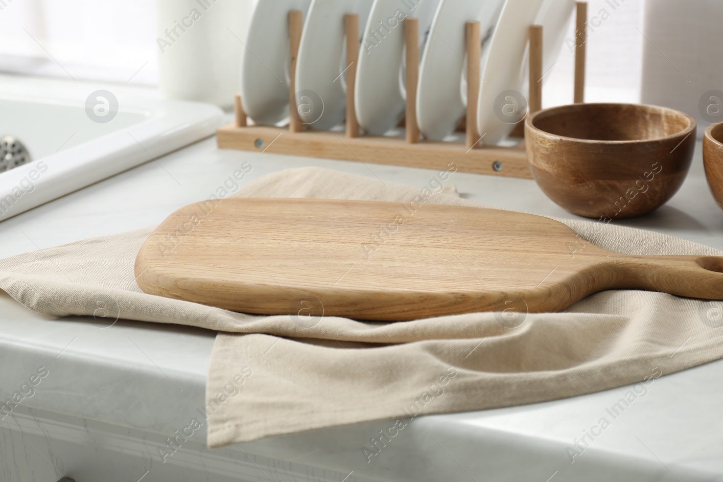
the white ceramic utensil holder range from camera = 1.204 m.
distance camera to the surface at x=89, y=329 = 0.779 m.
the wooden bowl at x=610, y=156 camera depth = 0.877 m.
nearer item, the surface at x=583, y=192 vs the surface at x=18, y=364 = The surface at x=18, y=364.
